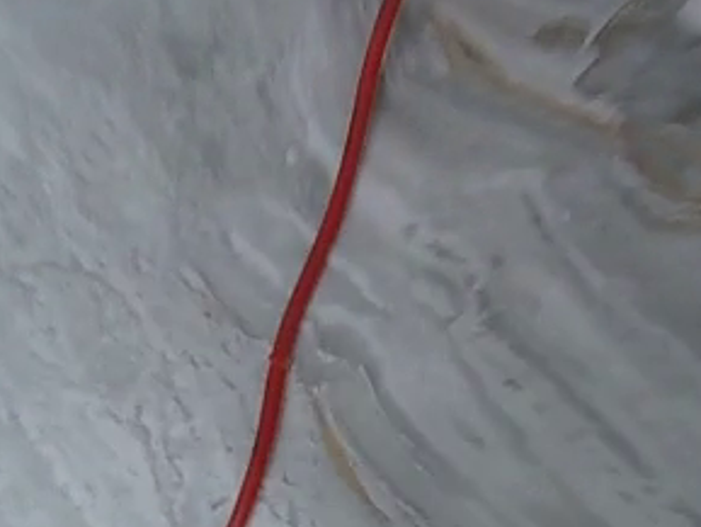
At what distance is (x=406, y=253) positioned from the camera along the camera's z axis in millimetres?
180

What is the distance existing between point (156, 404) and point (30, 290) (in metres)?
0.035

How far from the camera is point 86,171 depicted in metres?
0.190

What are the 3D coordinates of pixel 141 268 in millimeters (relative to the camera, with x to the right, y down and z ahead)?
(-41, 1, 185)

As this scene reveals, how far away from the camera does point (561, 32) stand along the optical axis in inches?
7.25

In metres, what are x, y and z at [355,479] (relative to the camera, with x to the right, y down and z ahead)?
(0.001, 0.040, 0.173)

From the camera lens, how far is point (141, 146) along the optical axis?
0.189m

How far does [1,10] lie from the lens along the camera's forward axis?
0.651 feet

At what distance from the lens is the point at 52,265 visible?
0.187 metres

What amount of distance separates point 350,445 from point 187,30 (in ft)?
0.292

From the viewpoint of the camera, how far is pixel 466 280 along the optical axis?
178 millimetres

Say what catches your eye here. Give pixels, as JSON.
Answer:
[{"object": "red cable", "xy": [314, 275]}]

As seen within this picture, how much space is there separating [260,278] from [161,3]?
0.061 m

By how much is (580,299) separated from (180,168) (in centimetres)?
8.1

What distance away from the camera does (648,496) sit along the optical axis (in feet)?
0.549
